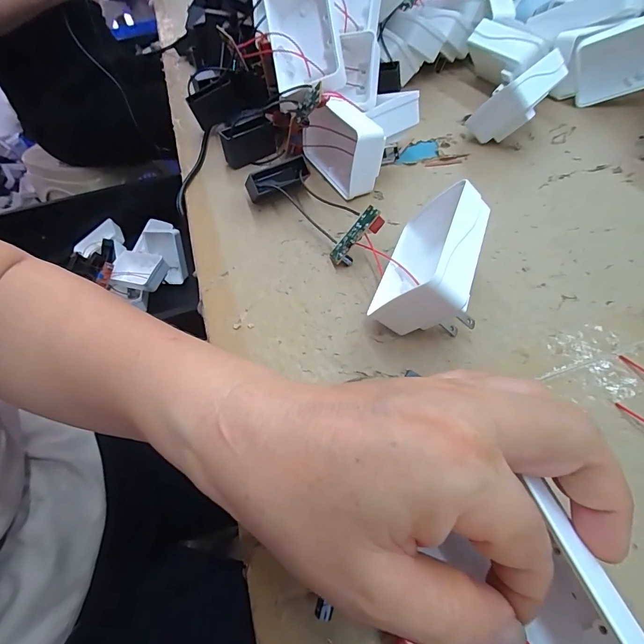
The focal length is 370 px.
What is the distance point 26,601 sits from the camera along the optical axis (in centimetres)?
22.6

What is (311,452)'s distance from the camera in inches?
4.09

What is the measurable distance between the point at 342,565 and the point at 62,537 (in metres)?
0.244

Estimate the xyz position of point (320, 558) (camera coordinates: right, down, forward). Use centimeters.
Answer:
(0.0, 6.3, 9.9)

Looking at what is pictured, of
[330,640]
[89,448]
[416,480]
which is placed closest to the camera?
[416,480]

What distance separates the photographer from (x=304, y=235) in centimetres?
28.2

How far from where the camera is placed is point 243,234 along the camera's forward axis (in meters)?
0.291

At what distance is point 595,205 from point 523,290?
0.111 metres

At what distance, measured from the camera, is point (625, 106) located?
1.181 feet

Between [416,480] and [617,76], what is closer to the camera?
[416,480]

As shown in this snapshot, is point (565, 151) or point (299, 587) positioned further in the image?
point (565, 151)

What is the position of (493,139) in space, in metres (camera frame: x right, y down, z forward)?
(0.156, -0.166, 0.335)

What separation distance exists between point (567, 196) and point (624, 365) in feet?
0.507

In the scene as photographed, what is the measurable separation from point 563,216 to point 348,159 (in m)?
0.172

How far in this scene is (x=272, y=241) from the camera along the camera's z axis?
11.09 inches

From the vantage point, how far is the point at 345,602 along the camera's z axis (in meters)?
0.099

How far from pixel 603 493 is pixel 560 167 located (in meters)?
0.291

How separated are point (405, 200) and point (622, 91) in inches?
10.18

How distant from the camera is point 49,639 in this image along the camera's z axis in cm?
22.8

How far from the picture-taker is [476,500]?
0.300 feet

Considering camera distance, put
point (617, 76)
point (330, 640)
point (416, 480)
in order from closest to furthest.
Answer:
point (416, 480) → point (330, 640) → point (617, 76)

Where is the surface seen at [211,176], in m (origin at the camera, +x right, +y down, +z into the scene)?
(-0.103, -0.135, 0.344)

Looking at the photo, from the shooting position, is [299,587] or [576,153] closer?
[299,587]
